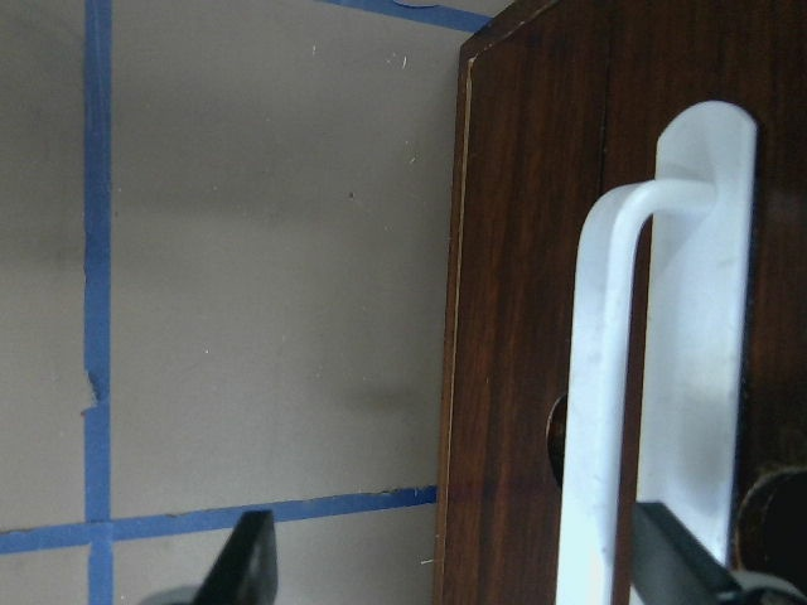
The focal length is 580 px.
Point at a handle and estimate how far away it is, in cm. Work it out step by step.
Location: (696, 201)
Endpoints: (571, 349), (739, 359)
Size in pixels = √((739 - 571)² + (359 - 349)²) = 168 px
True size ≈ 3.9 cm
Distance from the camera = focal length × true size / size in pixels = 580 × 3.9 / 168 = 13.5 cm
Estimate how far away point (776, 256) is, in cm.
13.3
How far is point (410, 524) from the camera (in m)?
0.30
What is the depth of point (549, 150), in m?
0.22
